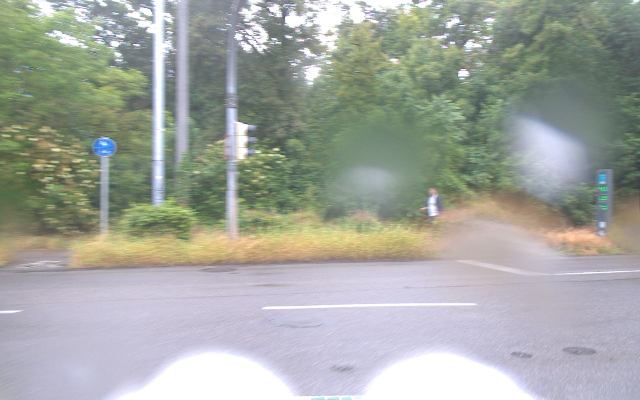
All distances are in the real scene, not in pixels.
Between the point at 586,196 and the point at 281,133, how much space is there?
509 inches

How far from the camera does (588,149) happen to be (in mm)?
24173

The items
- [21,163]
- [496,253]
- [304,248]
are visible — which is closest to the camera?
[304,248]

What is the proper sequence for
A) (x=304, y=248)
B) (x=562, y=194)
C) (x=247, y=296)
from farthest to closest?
(x=562, y=194) > (x=304, y=248) > (x=247, y=296)

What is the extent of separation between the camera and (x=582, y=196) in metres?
22.4

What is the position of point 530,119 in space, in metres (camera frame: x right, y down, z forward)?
(8.42, -3.04, 22.06)

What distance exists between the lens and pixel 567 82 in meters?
21.8

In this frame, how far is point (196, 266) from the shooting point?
1194 centimetres

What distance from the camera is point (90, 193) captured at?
1795 cm

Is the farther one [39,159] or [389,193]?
[389,193]

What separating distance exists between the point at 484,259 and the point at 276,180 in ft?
32.7

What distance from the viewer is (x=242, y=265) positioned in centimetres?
1221

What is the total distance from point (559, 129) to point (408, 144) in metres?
6.04

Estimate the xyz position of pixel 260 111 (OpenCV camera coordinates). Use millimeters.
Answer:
(-3075, -3827, 25435)

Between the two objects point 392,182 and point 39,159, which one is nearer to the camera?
point 39,159

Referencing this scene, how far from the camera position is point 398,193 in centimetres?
2107

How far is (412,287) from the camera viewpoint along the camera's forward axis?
878 centimetres

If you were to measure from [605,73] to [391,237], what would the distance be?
1694 centimetres

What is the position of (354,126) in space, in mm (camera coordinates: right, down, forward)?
(1215, -2795, 22454)

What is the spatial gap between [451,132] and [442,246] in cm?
1020

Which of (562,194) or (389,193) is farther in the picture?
(562,194)

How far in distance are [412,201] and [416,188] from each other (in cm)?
50

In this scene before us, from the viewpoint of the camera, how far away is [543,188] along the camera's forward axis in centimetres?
2170
